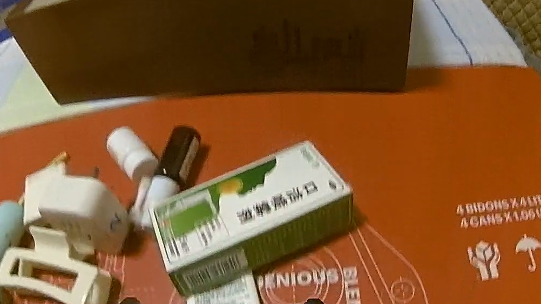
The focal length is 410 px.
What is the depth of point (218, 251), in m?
0.221
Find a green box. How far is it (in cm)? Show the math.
Position in the image: (278, 205)
Endpoints: (162, 255), (341, 178)
Size in the image = √((341 − 162)² + (255 − 178)²) = 195 px
True size ≈ 11.3 cm
Depth = focal length × true size / size in the image = 410 × 11.3 / 195 = 23.8 cm
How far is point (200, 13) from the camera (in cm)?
27.6
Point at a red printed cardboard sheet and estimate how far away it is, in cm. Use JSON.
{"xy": [488, 227], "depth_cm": 22.7}
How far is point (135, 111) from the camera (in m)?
0.365
